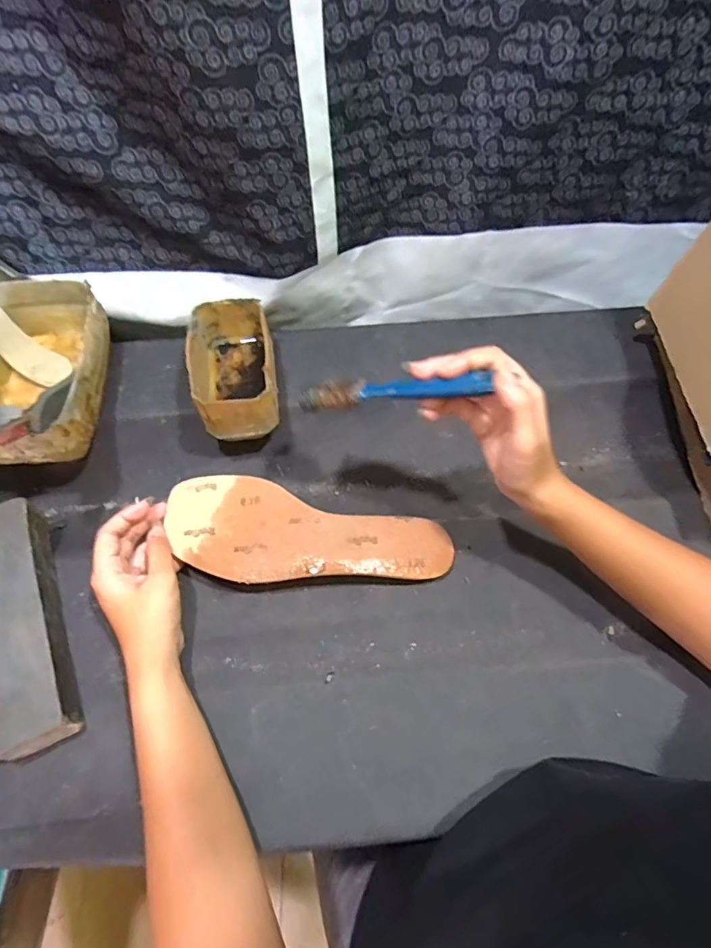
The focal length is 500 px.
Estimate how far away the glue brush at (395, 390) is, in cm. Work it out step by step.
Edge pixels: (299, 399), (493, 381)
Physical span across the line of sight ≈ 14.0 cm
Span in the image = √((493 − 299)² + (399 − 381)²) = 195 px
Distance from the camera = focal length × physical span ÷ span in the image = 500 × 14.0 ÷ 195 = 35.9 cm
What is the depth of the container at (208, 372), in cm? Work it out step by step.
Edge pixels: (222, 300), (239, 442)
Physical span across the line of sight ≈ 13.8 cm
Span in the image = √((239 − 222)² + (442 − 300)²) = 143 px
Distance from the camera = focal length × physical span ÷ span in the image = 500 × 13.8 ÷ 143 = 48.3 cm
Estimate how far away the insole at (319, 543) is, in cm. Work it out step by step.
Edge pixels: (165, 512), (451, 568)
Physical span across the line of sight ≈ 24.1 cm
Span in the image = √((451 − 165)² + (568 − 512)²) = 291 px
Distance from the camera = focal length × physical span ÷ span in the image = 500 × 24.1 ÷ 291 = 41.4 cm
